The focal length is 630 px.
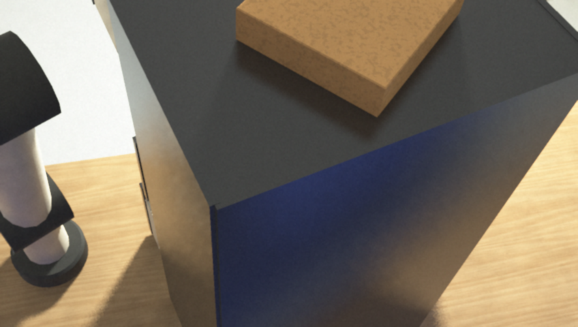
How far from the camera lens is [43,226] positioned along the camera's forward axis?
0.80 m

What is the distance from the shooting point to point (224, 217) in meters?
0.36

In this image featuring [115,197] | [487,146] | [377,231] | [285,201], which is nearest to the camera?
[285,201]

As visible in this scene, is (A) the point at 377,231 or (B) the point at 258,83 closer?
(B) the point at 258,83

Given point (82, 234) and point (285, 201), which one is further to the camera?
point (82, 234)

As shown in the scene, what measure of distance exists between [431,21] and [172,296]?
574 millimetres

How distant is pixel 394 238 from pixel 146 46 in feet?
0.85

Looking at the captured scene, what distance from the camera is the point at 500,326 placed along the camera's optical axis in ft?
3.01

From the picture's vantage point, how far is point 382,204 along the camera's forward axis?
0.46 meters

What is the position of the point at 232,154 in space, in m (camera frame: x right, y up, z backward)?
(-0.034, 0.005, -0.373)

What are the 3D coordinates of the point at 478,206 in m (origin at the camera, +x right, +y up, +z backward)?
(0.172, -0.039, -0.568)

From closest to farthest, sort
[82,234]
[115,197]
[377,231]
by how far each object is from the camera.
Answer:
[377,231]
[82,234]
[115,197]

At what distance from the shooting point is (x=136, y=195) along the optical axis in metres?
1.00

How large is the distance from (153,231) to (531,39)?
63.2 cm

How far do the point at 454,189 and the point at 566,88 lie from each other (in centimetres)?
11.4

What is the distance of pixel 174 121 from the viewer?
1.257 feet

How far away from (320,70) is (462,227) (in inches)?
10.79

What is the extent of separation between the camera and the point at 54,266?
2.894 ft

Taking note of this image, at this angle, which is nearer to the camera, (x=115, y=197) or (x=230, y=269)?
(x=230, y=269)

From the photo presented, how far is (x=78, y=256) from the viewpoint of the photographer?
0.89 metres

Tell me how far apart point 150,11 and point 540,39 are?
0.28 meters

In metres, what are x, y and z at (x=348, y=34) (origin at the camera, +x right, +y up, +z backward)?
(0.038, 0.082, -0.397)

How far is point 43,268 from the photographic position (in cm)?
87.9
